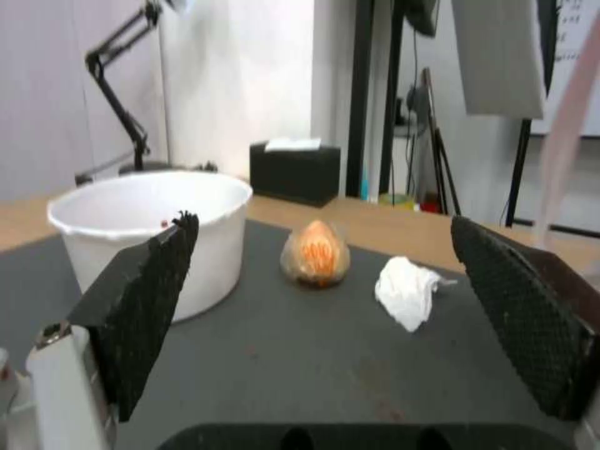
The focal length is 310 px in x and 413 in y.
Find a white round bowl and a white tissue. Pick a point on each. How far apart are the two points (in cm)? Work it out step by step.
White round bowl: pixel (103, 217), depth ≈ 41.8 cm
White tissue: pixel (405, 285), depth ≈ 39.2 cm
Offset across the image ≈ 41.3 cm
Depth offset = 41.8 - 39.2 = 2.6 cm
Total distance = √(offset across the image² + depth offset²) = √(41.3² + 2.6²) = 41.4 cm
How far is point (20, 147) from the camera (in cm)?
99.4
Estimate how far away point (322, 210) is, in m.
0.704
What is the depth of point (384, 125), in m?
1.356
